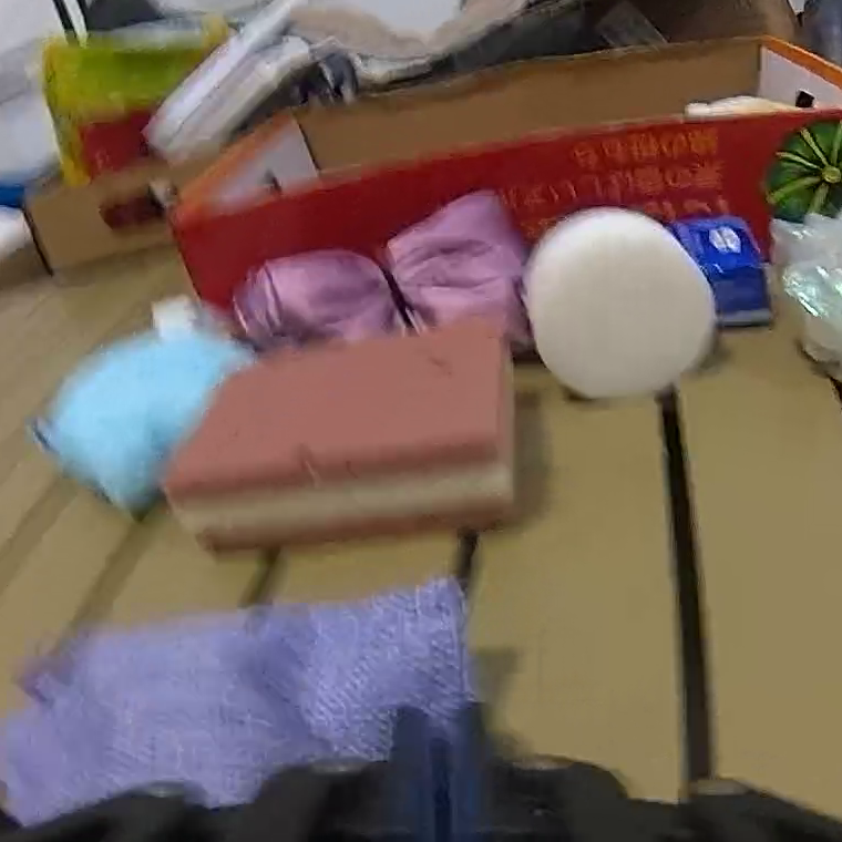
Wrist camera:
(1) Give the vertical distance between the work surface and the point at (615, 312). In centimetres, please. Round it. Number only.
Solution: 3
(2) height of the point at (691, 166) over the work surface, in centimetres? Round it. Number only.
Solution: 5
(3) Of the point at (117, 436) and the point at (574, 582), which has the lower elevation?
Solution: point at (574, 582)
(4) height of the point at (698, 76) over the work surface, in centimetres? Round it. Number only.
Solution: 5
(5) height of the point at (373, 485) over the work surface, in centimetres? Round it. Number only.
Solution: 2
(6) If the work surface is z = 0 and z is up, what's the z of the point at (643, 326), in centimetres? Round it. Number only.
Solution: 2
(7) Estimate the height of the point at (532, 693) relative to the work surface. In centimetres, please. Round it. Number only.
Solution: 0
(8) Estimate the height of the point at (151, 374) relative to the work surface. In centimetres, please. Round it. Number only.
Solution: 4
